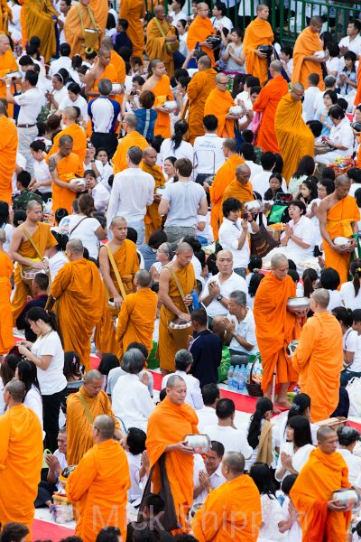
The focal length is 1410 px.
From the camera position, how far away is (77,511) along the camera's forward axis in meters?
9.59

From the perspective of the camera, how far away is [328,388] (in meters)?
11.5

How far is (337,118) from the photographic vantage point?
17281 mm

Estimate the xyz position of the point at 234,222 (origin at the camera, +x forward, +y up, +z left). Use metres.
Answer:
(13.70, 0.47, -0.52)

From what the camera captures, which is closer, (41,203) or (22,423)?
(22,423)

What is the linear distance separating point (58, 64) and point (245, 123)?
10.7 ft

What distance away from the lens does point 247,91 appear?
18703 millimetres

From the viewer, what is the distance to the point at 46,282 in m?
12.5

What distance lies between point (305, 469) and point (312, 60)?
11.0 metres

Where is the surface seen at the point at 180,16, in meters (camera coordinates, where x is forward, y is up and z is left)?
(22.48, 4.05, -0.01)

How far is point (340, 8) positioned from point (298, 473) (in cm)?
1313

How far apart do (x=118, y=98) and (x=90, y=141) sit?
1.47 meters

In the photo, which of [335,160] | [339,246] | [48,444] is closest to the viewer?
[48,444]

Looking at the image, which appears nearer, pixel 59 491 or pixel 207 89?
pixel 59 491

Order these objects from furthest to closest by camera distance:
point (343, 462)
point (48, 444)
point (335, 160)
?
point (335, 160) → point (48, 444) → point (343, 462)

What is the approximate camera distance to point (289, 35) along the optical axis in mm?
22000

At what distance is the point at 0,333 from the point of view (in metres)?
12.5

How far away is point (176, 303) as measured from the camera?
12.5m

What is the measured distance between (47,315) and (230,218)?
10.0 ft

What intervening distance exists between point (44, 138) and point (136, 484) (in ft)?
26.6

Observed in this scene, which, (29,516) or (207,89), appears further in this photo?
(207,89)

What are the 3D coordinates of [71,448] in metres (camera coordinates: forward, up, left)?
(10.38, -1.30, 0.80)

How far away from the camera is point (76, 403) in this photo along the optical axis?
1025 cm
